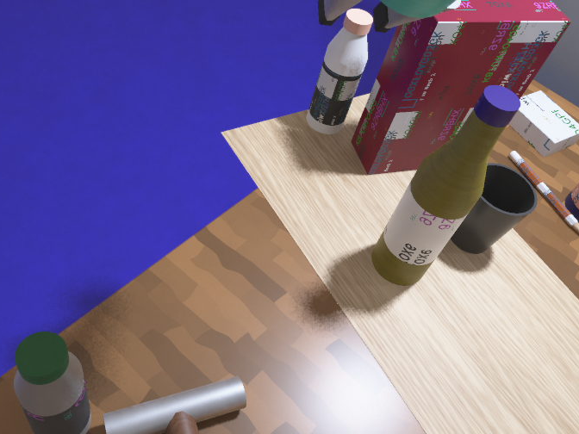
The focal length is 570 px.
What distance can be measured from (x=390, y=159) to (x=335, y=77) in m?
0.117

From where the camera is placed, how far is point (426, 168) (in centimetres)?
50.0

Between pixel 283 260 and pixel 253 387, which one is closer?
pixel 253 387

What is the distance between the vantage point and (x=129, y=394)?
1.551ft

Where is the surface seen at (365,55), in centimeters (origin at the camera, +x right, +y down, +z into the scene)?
(8.6, -18.2, 64.1)

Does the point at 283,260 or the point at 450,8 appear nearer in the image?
the point at 450,8

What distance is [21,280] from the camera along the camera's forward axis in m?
1.242

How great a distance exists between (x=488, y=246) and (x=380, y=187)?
141 millimetres

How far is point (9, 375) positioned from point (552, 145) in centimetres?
69.0

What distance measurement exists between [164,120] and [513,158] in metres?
1.107

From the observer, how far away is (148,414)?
44.0 centimetres

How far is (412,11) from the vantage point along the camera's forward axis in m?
0.307

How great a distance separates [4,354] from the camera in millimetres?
1138

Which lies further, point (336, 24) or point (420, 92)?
point (336, 24)

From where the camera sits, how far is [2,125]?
149.7cm

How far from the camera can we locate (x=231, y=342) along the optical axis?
0.520 m

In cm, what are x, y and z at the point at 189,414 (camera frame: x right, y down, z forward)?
(-7.8, 15.6, 45.0)
